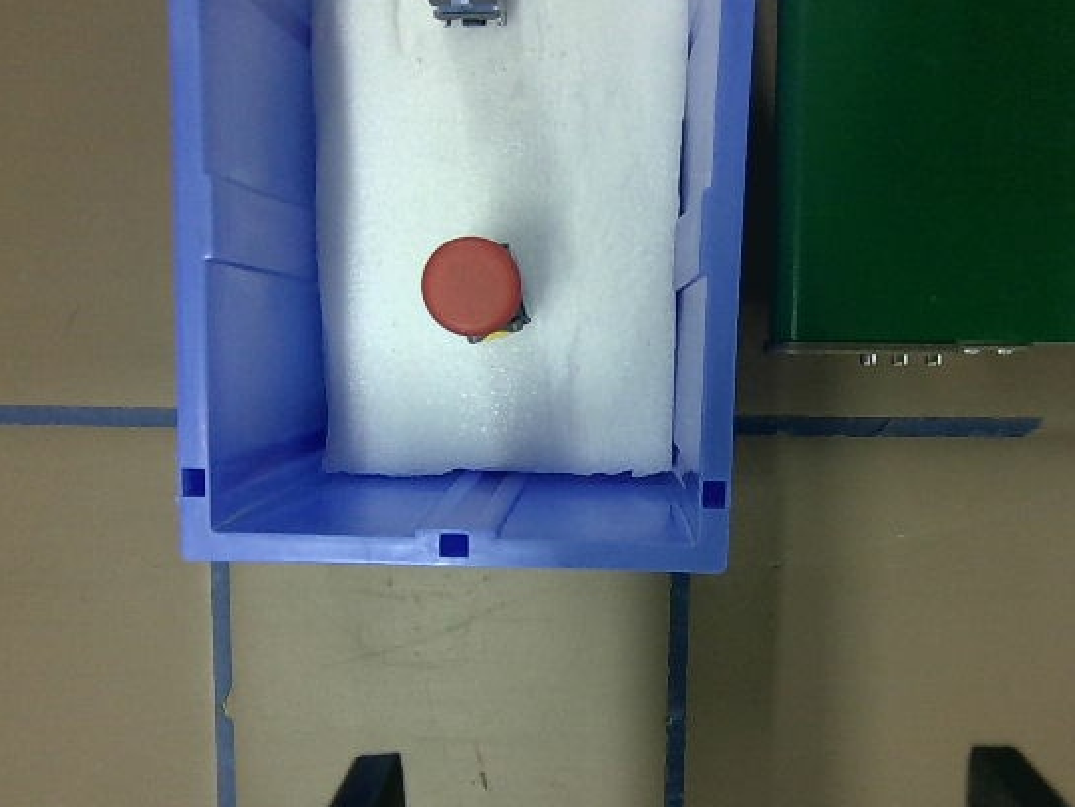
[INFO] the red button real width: 3.7 centimetres
